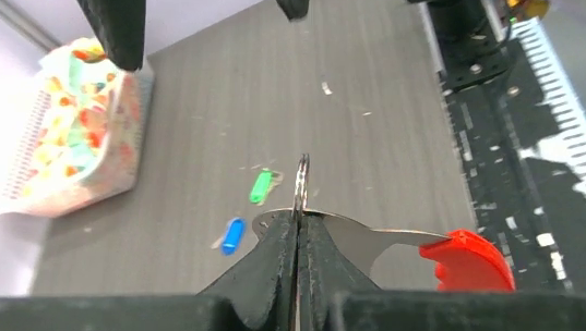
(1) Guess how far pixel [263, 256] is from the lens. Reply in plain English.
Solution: 10.5 cm, roughly.
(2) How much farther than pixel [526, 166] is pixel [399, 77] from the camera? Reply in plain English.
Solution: Depth difference is 14.8 cm.
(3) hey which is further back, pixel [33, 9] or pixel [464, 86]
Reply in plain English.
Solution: Probably pixel [33, 9].
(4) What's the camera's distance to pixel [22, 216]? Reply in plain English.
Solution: It's roughly 84.1 cm from the lens.
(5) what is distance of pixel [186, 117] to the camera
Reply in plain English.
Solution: Pixel [186, 117] sits about 81.0 cm away.
